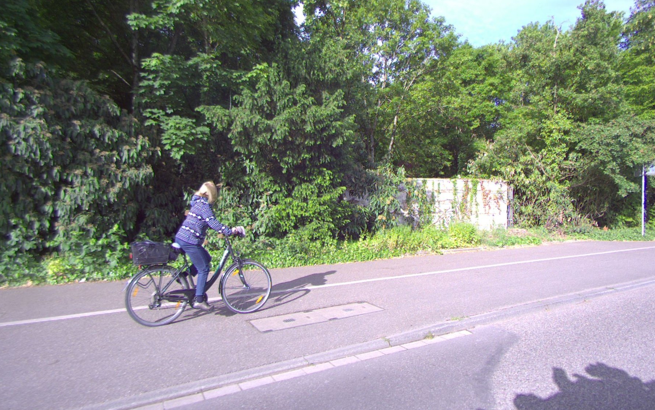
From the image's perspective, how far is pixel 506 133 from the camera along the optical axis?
806 inches

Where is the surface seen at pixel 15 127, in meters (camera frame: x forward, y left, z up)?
(5.97, 5.17, 1.23)

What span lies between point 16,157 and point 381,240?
26.6 ft

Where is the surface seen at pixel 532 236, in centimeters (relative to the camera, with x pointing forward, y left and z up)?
(1273, -729, -107)

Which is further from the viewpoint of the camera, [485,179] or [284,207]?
[485,179]

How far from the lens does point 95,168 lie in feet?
23.1

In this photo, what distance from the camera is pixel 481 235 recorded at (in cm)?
1188

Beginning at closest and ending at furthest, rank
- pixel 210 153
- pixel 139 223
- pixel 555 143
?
1. pixel 139 223
2. pixel 210 153
3. pixel 555 143

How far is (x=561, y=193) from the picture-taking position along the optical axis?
16241 millimetres

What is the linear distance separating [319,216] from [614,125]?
12780 millimetres

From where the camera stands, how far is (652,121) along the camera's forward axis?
1608cm

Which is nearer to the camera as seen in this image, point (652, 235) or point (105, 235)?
point (105, 235)

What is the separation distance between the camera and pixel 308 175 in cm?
891

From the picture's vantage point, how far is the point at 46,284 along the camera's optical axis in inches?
234

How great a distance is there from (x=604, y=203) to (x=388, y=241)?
49.4 feet

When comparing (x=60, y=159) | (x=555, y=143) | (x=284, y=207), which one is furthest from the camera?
(x=555, y=143)

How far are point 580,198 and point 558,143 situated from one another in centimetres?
288

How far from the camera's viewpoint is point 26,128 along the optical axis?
5.90 metres

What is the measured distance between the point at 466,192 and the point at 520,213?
3.65 meters

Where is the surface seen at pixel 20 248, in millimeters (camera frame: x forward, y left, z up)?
(6665, 5719, -769)

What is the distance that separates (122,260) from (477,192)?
1789 cm

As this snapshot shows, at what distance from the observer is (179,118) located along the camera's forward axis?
8.18 metres

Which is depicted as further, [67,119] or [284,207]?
[284,207]
